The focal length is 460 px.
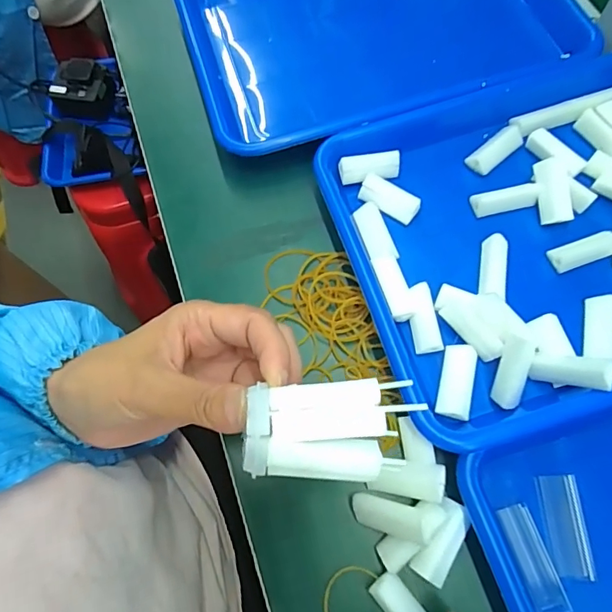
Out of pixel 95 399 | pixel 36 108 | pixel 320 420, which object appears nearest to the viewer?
pixel 320 420

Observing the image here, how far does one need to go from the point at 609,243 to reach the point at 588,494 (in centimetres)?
17.1

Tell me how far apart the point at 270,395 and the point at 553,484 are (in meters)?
0.200

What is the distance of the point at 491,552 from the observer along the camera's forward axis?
0.252m

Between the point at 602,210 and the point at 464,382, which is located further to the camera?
the point at 602,210

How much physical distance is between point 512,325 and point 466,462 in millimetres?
89

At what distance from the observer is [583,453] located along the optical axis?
0.287 metres

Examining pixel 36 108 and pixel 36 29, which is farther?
pixel 36 108

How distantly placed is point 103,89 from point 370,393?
2.436ft

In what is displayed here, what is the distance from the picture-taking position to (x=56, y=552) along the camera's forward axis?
21.0cm

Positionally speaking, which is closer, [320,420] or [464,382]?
[320,420]

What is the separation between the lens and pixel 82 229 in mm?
1415

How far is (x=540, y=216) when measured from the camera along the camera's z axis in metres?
0.343

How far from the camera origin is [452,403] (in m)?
0.289

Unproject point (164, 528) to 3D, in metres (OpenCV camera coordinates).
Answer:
(-0.091, 0.143, 0.297)

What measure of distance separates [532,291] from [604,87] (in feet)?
0.603

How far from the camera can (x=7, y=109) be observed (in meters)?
1.011

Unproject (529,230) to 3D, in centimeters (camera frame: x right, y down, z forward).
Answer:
(16.6, -5.6, 34.4)

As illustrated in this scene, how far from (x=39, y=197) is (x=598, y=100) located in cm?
142.2

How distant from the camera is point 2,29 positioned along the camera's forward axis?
2.852ft

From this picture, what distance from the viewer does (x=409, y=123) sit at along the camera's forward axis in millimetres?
364

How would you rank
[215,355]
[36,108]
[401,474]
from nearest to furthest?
[215,355] → [401,474] → [36,108]

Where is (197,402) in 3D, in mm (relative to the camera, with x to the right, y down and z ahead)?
(-48, 42, 204)
